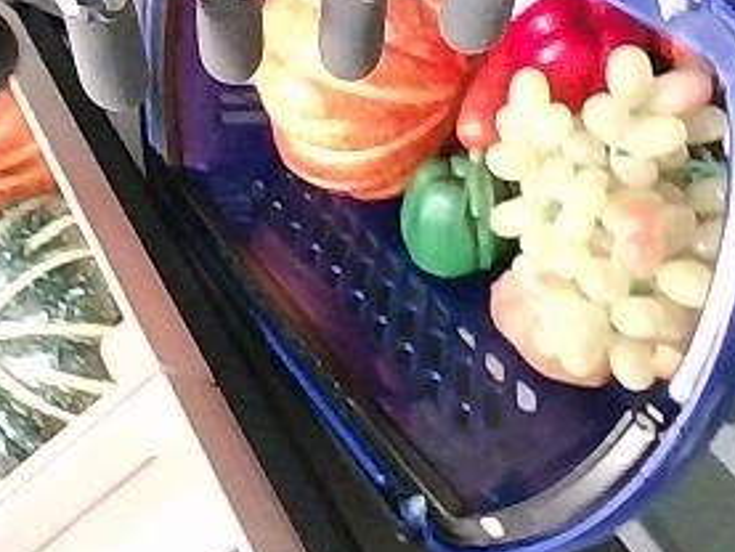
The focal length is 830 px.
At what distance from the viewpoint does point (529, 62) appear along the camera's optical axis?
0.490 metres

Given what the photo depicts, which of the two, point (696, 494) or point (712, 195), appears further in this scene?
point (696, 494)

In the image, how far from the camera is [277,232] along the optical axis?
2.027ft

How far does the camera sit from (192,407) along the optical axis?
0.472m

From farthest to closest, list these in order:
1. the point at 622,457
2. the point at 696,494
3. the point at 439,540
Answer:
the point at 696,494 → the point at 439,540 → the point at 622,457

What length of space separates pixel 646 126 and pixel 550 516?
0.204 meters

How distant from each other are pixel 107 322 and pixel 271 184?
7.41 inches

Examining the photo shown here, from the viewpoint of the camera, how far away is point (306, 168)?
59.0 cm

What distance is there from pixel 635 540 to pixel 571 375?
333mm

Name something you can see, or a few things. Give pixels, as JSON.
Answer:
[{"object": "striped green squash", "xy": [3, 333]}]

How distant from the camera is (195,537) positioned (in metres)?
0.597

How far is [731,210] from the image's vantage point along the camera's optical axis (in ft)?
1.046

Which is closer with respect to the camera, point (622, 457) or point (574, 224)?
point (622, 457)

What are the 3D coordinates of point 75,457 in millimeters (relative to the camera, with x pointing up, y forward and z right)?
(-109, 485, -173)

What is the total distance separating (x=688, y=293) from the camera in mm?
427

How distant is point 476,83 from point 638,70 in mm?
140

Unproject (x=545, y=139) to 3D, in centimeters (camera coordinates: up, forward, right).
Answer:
(7.6, 47.6, 9.9)

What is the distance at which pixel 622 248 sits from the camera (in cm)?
45.3
